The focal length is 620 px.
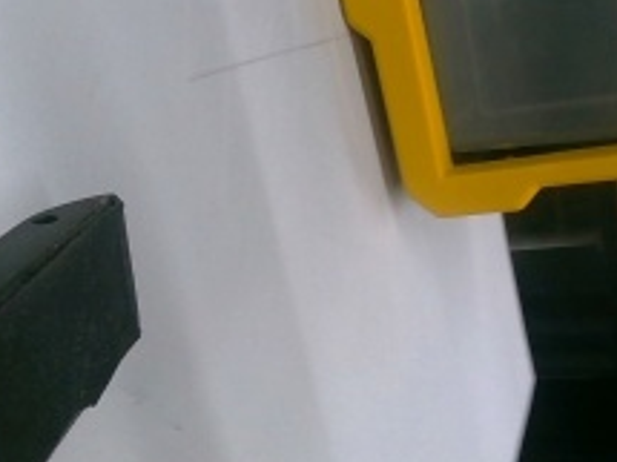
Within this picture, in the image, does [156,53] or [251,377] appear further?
[251,377]

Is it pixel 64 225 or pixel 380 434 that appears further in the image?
pixel 380 434

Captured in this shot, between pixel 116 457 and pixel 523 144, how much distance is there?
0.165 meters

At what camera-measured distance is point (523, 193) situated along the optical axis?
8.40 inches

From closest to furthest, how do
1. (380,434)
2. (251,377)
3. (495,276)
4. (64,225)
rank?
1. (64,225)
2. (251,377)
3. (380,434)
4. (495,276)

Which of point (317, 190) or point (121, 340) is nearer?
point (121, 340)

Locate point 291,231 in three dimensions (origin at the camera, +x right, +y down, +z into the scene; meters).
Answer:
(-0.004, 0.000, 0.180)

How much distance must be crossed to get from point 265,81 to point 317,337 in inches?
2.99

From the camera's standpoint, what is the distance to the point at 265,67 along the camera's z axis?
17.4 cm

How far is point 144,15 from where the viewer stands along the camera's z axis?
5.36 inches

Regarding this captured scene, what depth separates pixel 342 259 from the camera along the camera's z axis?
20.5cm

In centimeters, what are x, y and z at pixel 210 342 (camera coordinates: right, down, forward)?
(-2.2, 2.5, 14.7)

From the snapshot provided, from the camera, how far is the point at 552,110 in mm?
208

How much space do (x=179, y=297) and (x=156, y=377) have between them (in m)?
0.017

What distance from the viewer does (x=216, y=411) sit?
14.8 centimetres

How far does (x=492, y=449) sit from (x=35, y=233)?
32.7cm

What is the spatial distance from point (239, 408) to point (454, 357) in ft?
0.560

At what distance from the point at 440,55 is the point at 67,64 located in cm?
14.0

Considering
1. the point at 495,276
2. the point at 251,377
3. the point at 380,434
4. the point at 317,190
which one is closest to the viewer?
the point at 251,377

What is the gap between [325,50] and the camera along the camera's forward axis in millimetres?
205

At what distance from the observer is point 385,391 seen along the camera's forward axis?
0.228 m

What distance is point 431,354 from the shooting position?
0.271m

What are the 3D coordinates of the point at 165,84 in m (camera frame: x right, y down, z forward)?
(-0.031, -0.032, 0.140)
